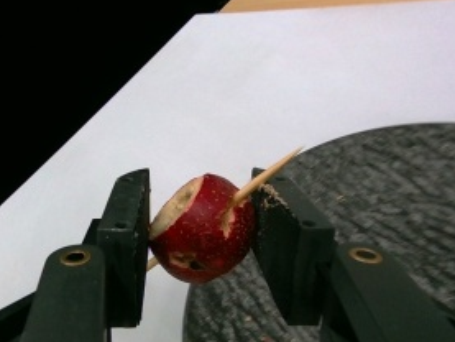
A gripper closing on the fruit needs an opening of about 0.024 m.
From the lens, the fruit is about 0.089 m away.
